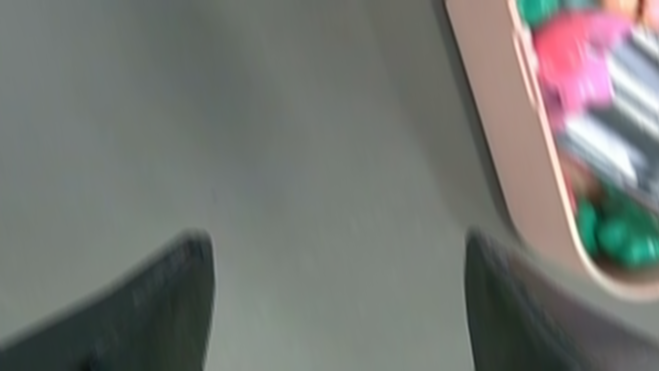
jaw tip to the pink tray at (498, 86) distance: 116 mm
